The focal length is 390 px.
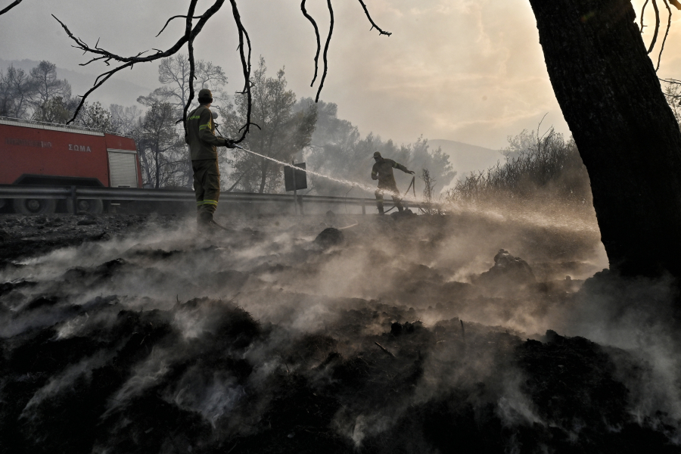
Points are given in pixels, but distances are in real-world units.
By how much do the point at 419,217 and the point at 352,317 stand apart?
5592mm

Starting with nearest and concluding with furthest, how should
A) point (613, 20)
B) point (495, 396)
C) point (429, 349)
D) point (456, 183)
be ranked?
point (495, 396) < point (429, 349) < point (613, 20) < point (456, 183)

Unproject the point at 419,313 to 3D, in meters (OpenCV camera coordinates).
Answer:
(0.51, 0.56, 2.54)

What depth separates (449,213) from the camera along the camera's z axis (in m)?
7.40

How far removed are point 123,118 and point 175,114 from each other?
1299 cm

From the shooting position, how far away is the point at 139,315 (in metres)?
2.30

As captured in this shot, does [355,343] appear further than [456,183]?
No

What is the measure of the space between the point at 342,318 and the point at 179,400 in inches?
40.2

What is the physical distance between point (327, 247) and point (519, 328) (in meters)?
2.48

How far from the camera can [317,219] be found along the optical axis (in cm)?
849

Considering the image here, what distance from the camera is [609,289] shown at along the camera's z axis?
2.31 m

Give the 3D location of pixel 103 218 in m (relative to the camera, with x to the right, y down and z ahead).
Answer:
(-4.39, -0.16, 7.29)

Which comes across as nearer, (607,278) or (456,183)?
(607,278)

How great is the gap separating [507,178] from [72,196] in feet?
29.9

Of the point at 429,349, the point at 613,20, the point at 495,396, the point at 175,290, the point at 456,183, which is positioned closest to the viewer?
the point at 495,396

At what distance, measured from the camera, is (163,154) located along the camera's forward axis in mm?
31500

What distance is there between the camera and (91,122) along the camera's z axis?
2336cm

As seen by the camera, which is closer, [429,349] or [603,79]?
[429,349]

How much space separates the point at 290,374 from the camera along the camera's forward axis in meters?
1.79

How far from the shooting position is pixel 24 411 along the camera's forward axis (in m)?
1.66

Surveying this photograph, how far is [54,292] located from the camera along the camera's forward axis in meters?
2.80

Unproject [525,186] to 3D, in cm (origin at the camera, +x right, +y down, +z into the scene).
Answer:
(365, -80, 778)

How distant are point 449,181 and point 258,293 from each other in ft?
200
